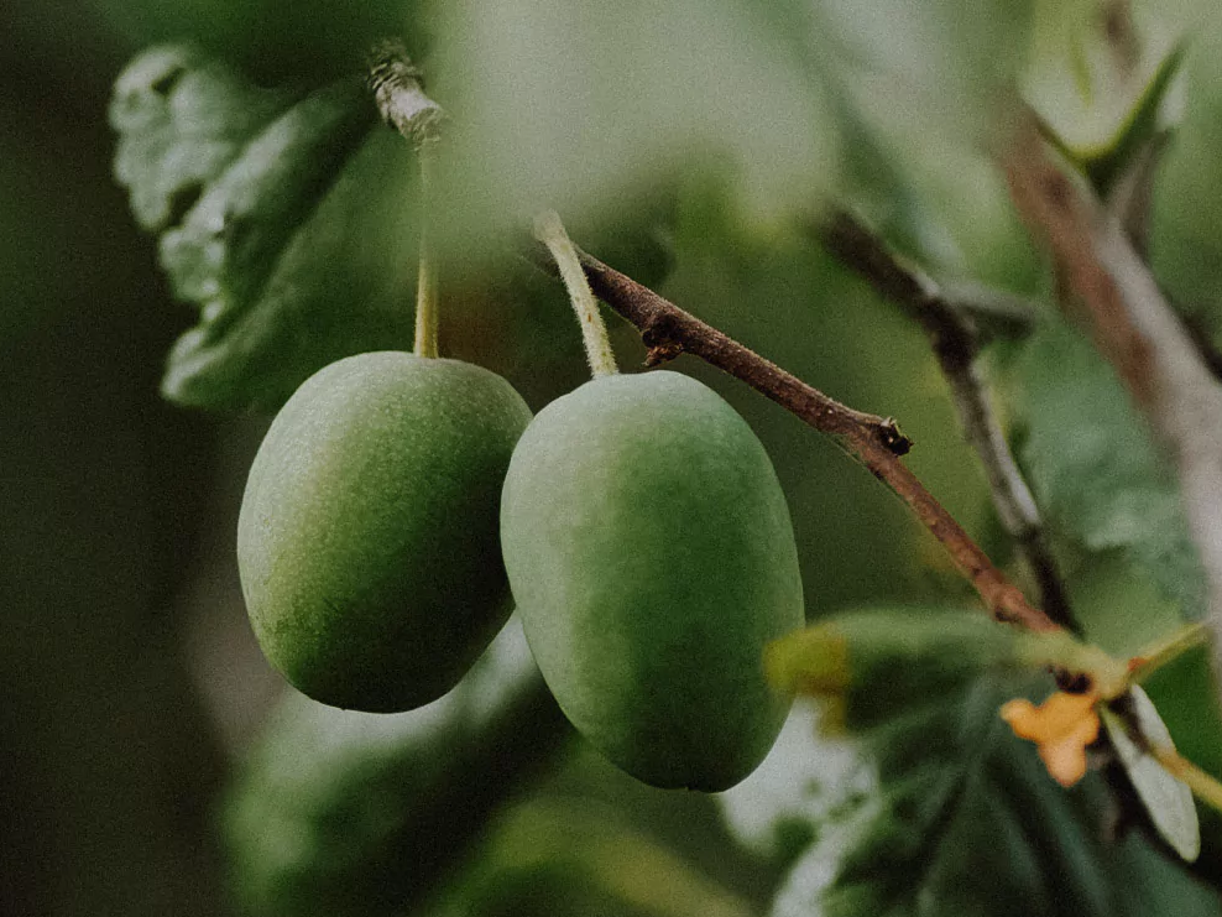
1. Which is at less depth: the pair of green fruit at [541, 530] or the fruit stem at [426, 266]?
pair of green fruit
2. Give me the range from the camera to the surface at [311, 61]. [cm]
18.9
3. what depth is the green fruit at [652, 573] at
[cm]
13.3
